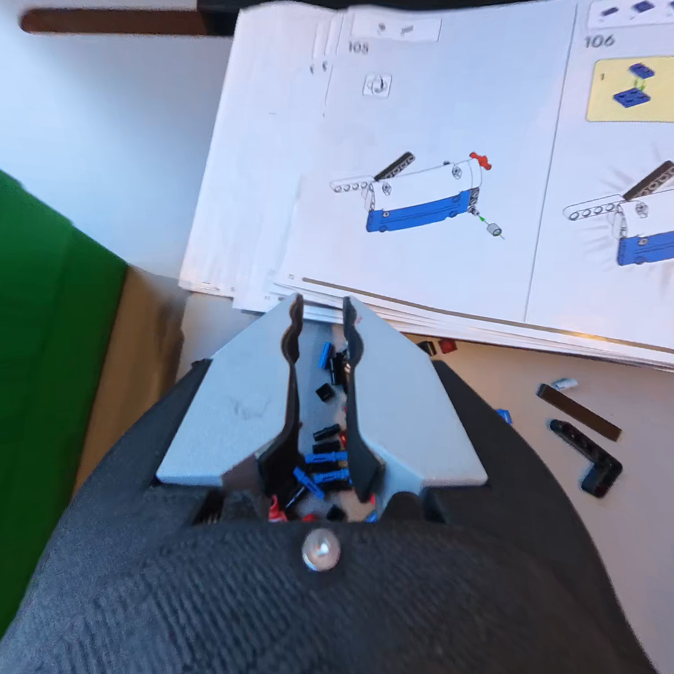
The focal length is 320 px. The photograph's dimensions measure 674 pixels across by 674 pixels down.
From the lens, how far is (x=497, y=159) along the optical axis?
175mm

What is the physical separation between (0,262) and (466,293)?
199 mm

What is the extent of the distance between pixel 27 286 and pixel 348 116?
0.19 m

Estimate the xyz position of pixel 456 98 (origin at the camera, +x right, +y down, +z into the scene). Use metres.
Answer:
(0.069, -0.139, 0.184)

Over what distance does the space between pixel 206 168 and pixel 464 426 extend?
206 millimetres

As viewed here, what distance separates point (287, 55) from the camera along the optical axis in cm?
19.7

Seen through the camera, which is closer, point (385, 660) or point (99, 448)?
point (385, 660)

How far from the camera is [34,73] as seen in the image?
0.642ft

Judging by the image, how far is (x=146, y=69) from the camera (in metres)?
0.20

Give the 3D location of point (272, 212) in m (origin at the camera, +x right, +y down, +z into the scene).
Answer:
(-0.039, -0.075, 0.187)

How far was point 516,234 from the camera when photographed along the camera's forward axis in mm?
169

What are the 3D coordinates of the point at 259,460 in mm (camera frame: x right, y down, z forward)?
(-17, 26, 68)

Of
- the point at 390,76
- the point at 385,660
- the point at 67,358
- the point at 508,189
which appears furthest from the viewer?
the point at 390,76

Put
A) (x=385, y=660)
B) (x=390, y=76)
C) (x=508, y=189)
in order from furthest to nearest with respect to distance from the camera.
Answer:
(x=390, y=76), (x=508, y=189), (x=385, y=660)

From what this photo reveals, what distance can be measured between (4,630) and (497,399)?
27.2 cm

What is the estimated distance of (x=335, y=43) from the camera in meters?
0.20

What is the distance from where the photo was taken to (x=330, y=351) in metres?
0.19

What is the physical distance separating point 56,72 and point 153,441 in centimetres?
27.5

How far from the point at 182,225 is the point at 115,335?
7.8 centimetres

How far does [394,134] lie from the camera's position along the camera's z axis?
0.19m

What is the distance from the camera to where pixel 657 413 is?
191 mm

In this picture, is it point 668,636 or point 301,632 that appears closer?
point 301,632
